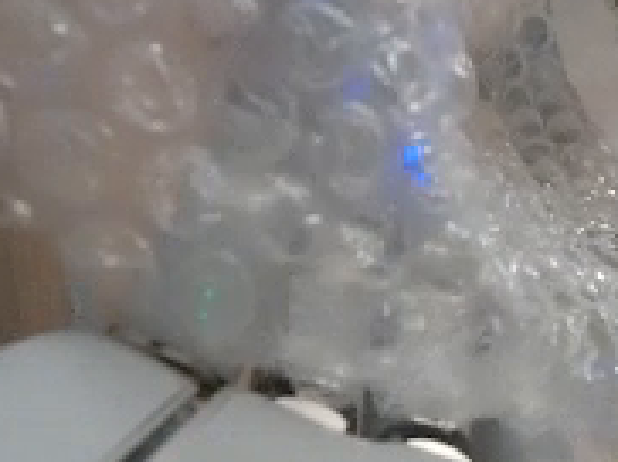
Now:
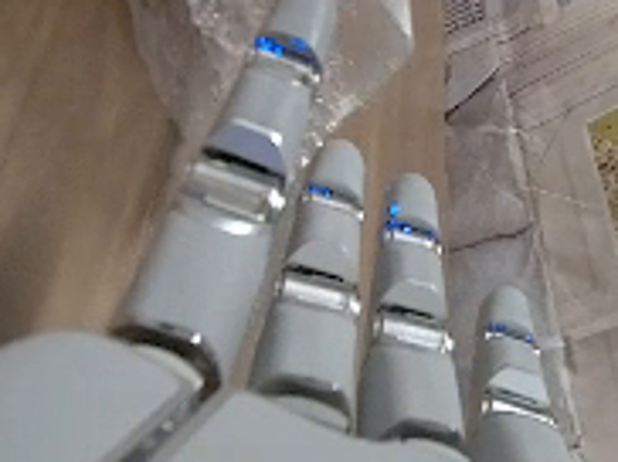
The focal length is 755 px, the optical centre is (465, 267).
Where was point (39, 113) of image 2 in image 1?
out of view
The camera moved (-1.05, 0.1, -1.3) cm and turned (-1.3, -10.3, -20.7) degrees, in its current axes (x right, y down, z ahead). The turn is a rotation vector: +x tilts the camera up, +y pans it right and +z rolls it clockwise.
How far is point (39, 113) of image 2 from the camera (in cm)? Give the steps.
In image 1: out of view, so can't triangulate
Depth ~ 19.0 cm
